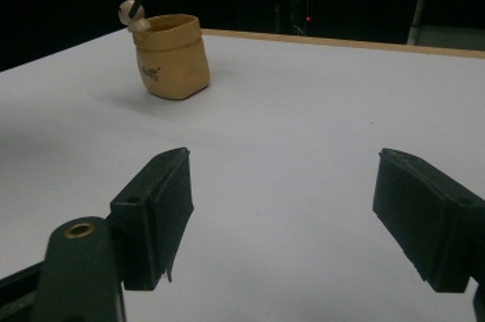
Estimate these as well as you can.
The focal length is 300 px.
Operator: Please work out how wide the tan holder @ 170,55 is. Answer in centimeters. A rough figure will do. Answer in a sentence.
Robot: The tan holder @ 170,55 has a width of 7 centimeters.
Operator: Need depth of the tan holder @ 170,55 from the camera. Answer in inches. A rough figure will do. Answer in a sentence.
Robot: From the lens, the tan holder @ 170,55 is about 12 inches away.
